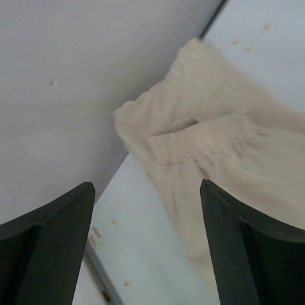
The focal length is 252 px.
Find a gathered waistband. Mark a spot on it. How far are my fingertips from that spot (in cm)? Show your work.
Where the fingertips would meet: pixel (146, 186), depth ≈ 14.9 cm
Gathered waistband: pixel (205, 143), depth ≈ 31.4 cm
Forward = object depth - fingertip depth = 31.4 - 14.9 = 16.5 cm
Right of the fingertips ≈ 6.8 cm
Down from the fingertips ≈ -3.3 cm
Total distance = √(forward² + right² + down²) = √(16.5² + 6.8² + (-3.3)²) = 18.1 cm
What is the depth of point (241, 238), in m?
0.077
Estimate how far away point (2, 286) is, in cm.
6.3
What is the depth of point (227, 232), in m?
0.092
